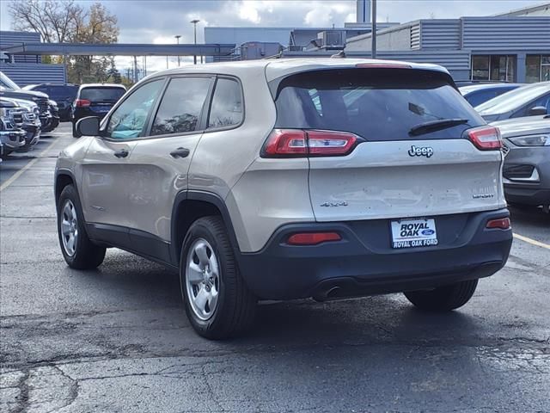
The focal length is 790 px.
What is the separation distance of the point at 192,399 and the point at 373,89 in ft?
6.93

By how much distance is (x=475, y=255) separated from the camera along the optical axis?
476 centimetres

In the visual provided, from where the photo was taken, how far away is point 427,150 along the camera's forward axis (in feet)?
15.1

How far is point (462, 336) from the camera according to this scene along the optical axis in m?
5.12

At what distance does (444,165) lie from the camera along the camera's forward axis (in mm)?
4680

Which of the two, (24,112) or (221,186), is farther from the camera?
(24,112)

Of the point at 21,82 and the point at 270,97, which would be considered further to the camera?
the point at 21,82

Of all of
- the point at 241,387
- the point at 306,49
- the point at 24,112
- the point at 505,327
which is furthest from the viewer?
the point at 306,49

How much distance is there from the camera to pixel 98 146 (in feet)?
21.5

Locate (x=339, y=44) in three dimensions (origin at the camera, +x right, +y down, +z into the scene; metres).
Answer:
(1.30, -3.24, 15.70)

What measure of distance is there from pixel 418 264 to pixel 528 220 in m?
5.69

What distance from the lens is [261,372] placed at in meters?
4.50

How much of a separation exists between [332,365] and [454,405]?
0.83 meters

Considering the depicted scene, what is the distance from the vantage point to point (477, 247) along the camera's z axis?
4.76m

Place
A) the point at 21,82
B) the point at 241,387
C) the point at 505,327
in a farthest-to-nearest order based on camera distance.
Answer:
the point at 21,82, the point at 505,327, the point at 241,387

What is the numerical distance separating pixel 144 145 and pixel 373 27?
22593 millimetres

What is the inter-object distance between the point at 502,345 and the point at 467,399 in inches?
37.4

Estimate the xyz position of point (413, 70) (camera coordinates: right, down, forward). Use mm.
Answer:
(874, -858, 4945)

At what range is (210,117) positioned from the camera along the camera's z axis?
515cm

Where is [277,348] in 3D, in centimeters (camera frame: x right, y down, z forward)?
(1, 89, 492)

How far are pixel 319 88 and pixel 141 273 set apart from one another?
3.17 meters

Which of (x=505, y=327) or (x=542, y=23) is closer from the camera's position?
(x=505, y=327)

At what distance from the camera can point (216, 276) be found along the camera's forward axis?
4.90 m
